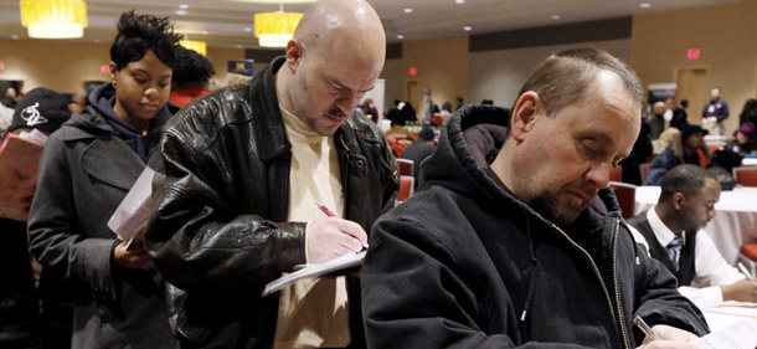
If you measured from the camera, would the jacket collar at (268,113) or the white dress shirt be closer? The jacket collar.
Along the viewing direction, how far away is the hood of jacket at (477,155)? Use feet. A rough figure will do. 5 ft.
Measure the straight-line distance from the hood of jacket at (477,155) to the white dress shirt at (703,263). Use feet. A rough figure will do. 8 ft.
